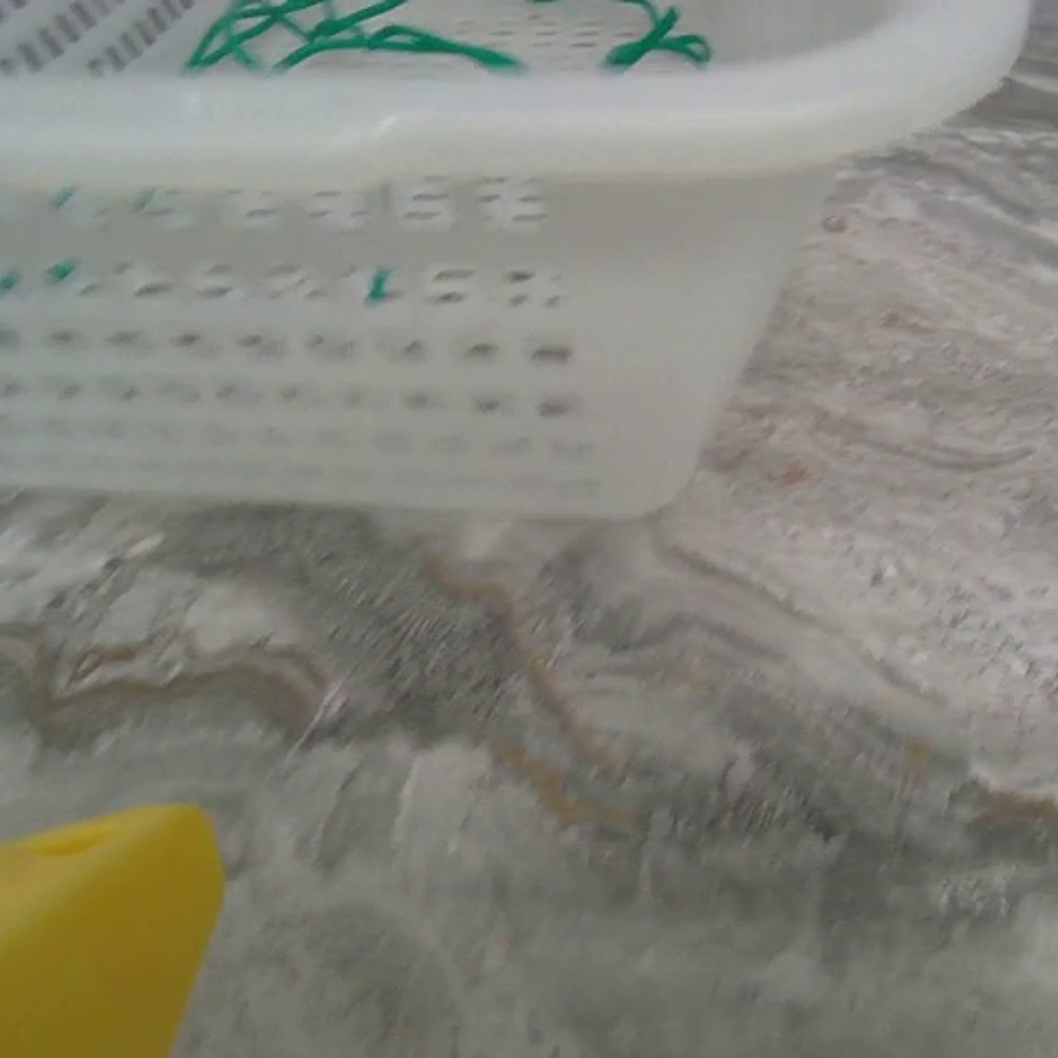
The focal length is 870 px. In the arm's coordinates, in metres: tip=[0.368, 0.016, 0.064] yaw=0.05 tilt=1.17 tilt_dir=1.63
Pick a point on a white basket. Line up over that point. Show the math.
White basket: at (375, 369)
Where the gripper would land: (653, 973)
Gap right in the image ≈ -0.046 m
Gap up in the image ≈ 0.080 m
Image right, in the arm's axes = (cos(yaw), sin(yaw)) = (cos(0.05), sin(0.05)) = (0.999, 0.050)
Image up, in the arm's axes = (-sin(yaw), cos(yaw)) = (-0.050, 0.999)
Move = gap right * image right + gap up * image up = -0.046 * (0.999, 0.050) + 0.080 * (-0.050, 0.999) = (-0.050, 0.078) m
Goal = tip + move = (0.368, 0.016) + (-0.050, 0.078) = (0.318, 0.094) m
Distance to move = sqrt((-0.050)^2 + 0.078^2) = 0.093 m
Lined up to begin with (within 0.02 m)? 0.093 >= 0.02, so no
